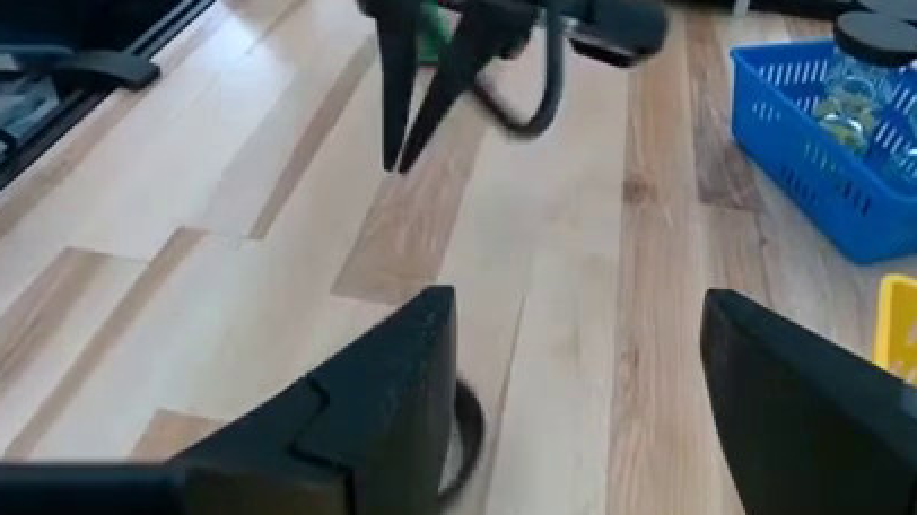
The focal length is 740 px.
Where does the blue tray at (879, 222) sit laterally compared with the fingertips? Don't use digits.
Right seventeen centimetres.
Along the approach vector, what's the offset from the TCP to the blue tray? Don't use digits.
Twenty-four centimetres.
